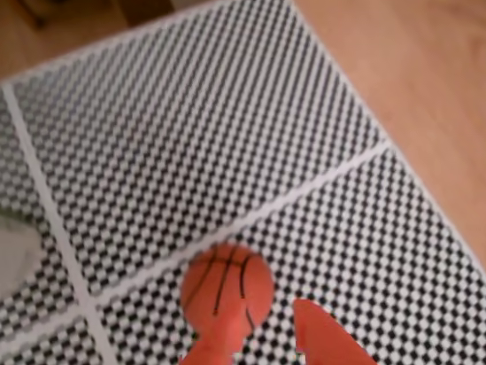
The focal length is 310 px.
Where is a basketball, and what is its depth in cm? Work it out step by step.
Position in the image: (229, 274)
Edges: (181, 288), (273, 291)
Size in the image = √((273 − 181)² + (291 − 288)²) = 92 px
Actual size ≈ 5.5 cm
Distance from the camera = focal length × actual size / size in the image = 310 × 5.5 / 92 = 18.5 cm
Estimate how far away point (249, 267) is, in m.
0.185
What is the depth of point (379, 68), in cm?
28.4
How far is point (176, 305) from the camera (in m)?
0.220
